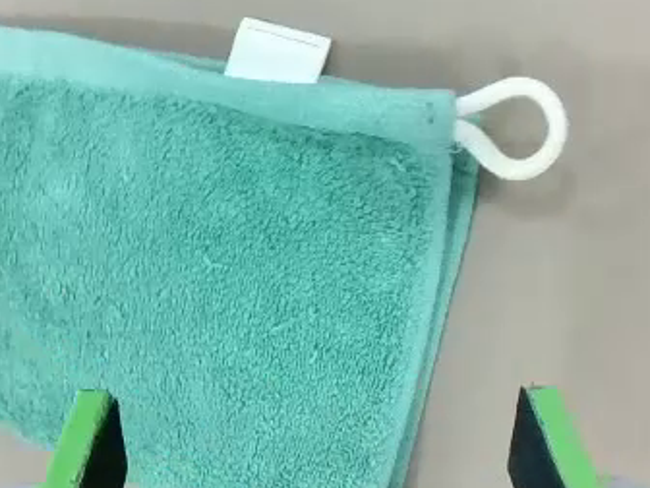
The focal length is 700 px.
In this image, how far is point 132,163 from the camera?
244 mm

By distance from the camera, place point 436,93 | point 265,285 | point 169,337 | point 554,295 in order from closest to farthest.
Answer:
point 436,93
point 554,295
point 265,285
point 169,337

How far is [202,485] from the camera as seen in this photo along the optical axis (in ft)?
0.841

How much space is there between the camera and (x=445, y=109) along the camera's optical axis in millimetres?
181

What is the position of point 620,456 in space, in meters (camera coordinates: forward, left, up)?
(0.212, -0.098, -0.070)

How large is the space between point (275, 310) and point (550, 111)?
11.1 cm

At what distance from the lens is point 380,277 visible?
0.712 ft

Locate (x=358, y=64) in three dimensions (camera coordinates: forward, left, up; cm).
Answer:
(21.6, -1.1, 5.6)

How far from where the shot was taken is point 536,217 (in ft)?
0.679

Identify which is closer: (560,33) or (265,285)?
(560,33)

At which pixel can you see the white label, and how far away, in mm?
(279, 51), 222 mm

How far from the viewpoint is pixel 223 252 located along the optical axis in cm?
23.6

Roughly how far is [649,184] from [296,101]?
108 mm

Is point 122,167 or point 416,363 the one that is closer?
point 416,363

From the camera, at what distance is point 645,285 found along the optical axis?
0.200m

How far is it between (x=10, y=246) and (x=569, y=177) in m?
0.219

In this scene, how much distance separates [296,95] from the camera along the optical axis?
0.204 meters

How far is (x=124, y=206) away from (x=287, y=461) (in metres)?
0.109
